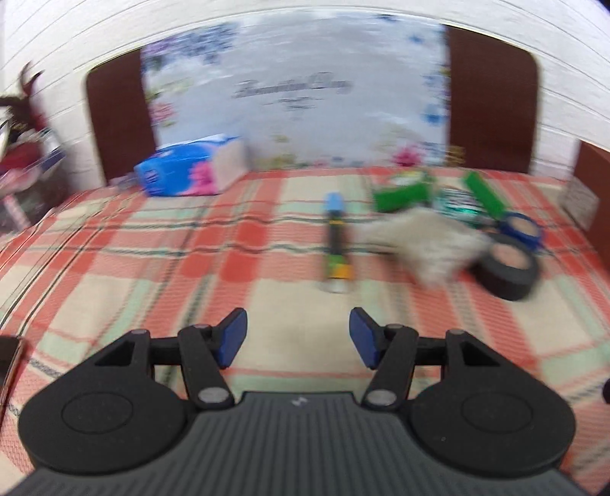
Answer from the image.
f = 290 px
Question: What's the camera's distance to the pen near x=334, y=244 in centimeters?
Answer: 23.6 cm

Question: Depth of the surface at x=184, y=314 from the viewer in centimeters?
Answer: 19.6 cm

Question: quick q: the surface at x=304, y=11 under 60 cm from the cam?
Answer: Yep

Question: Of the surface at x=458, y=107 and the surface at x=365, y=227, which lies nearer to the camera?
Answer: The surface at x=365, y=227

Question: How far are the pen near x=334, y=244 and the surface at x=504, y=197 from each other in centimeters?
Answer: 27.3 cm

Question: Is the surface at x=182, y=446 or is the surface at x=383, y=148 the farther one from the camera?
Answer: The surface at x=383, y=148

